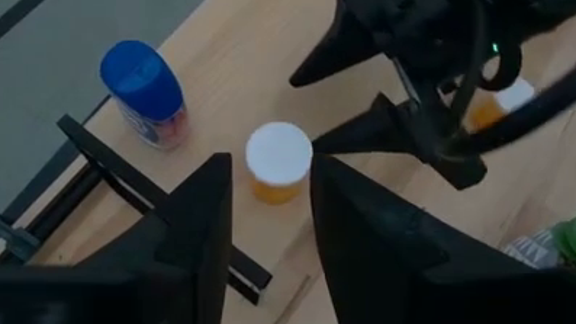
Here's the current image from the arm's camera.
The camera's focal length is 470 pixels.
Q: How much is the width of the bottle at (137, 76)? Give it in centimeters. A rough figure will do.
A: 4 centimeters
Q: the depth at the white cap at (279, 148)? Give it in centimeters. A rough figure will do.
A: 32 centimeters
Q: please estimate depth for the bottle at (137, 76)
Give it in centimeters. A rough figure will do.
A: 32 centimeters
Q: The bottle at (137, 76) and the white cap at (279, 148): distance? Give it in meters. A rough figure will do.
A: 0.11 meters
